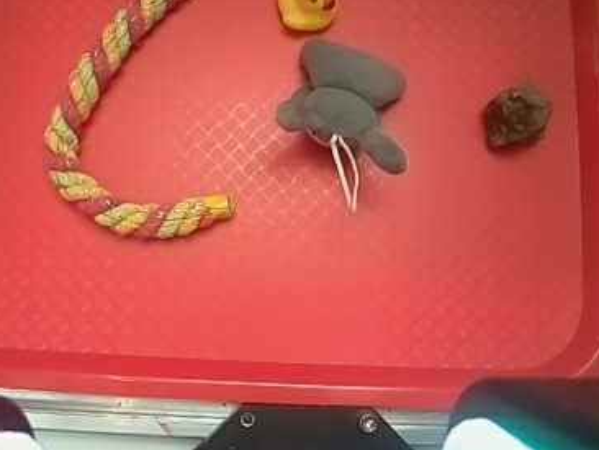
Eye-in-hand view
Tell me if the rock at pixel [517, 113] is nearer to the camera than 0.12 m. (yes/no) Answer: no
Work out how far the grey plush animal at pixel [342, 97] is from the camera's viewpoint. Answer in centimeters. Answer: roughly 26.4 cm
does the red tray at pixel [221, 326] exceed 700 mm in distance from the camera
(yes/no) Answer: no
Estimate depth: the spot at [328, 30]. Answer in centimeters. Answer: roughly 30.2 cm
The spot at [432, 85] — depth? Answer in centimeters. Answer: roughly 30.5 cm
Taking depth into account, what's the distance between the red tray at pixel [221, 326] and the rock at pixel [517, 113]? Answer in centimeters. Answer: roughly 18.5 cm
